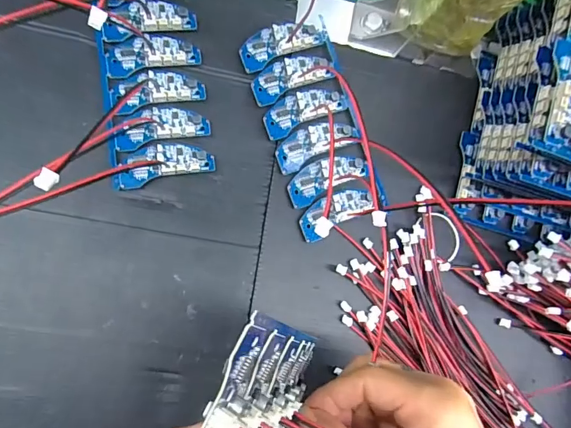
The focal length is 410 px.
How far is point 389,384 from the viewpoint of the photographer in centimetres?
20.0

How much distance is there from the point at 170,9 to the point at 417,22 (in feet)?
0.577

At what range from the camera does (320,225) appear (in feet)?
0.987

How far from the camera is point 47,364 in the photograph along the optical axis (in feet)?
0.821

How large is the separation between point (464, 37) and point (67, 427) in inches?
14.83

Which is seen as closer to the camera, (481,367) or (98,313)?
(98,313)

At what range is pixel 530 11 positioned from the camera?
0.315 metres

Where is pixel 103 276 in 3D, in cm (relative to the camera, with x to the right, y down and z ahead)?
(-12.3, 4.3, 26.7)

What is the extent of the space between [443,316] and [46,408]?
282 mm

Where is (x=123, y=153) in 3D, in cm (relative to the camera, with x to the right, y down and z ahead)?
(-11.3, -4.2, 28.1)

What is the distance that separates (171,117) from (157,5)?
83 millimetres

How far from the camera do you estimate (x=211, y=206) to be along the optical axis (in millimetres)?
293

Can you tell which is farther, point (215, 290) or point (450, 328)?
point (450, 328)

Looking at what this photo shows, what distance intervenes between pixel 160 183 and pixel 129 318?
0.095 meters

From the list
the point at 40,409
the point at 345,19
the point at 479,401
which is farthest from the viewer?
the point at 345,19

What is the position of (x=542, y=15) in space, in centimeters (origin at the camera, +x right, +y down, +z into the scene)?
(17.7, -13.6, 30.6)

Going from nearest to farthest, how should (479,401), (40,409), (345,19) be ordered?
(40,409)
(479,401)
(345,19)

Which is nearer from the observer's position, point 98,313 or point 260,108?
point 98,313

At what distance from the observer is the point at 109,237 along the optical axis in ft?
0.898

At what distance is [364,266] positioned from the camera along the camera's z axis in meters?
0.306

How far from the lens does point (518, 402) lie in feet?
1.034

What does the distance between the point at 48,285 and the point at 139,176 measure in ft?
0.306

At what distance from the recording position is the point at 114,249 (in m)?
0.273
